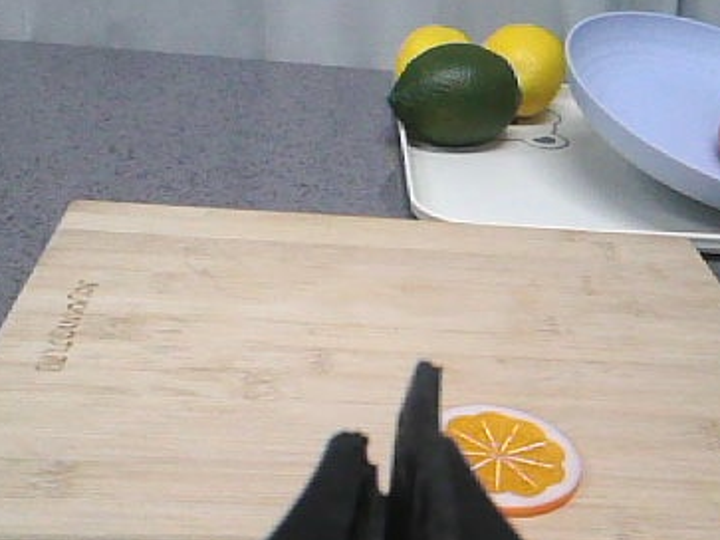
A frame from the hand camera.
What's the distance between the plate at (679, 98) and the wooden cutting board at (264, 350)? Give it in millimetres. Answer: 380 millimetres
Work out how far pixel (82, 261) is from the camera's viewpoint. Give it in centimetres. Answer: 45.6 centimetres
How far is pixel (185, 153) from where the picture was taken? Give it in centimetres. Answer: 62.5 centimetres
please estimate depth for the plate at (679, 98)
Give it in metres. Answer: 0.644 metres
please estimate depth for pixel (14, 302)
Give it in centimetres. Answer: 45.3 centimetres
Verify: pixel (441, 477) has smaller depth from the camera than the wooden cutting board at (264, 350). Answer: yes
